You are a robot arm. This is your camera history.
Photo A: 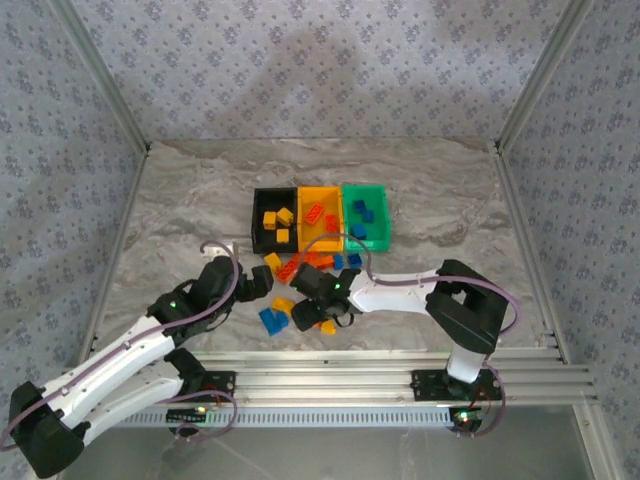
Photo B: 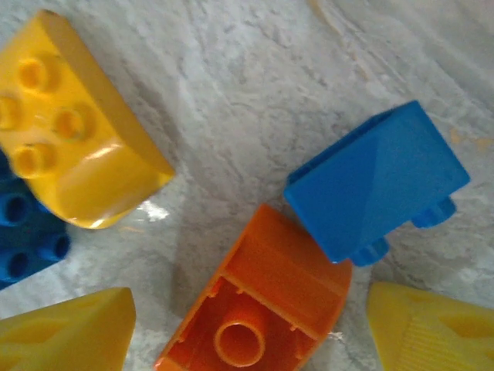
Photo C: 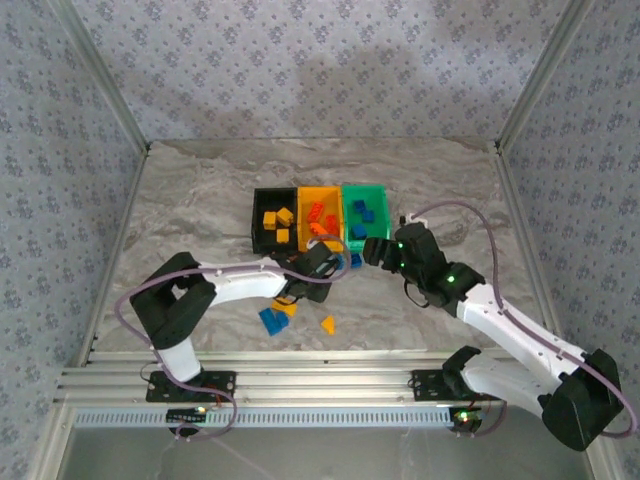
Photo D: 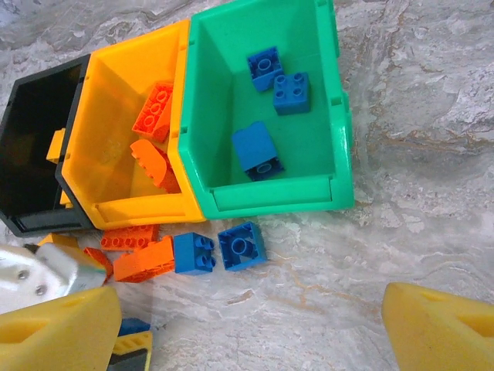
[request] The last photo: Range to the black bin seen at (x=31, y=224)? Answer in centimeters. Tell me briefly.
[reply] The depth is 32.8 centimeters.
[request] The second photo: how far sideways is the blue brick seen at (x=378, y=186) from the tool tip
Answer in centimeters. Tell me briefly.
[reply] 2.5 centimeters to the right, approximately.
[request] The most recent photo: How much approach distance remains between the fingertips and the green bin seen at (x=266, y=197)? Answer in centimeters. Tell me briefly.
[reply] 13.6 centimeters.
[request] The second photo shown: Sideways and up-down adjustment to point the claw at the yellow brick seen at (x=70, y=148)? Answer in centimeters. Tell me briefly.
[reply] That's 4.9 centimeters to the left and 4.7 centimeters up.
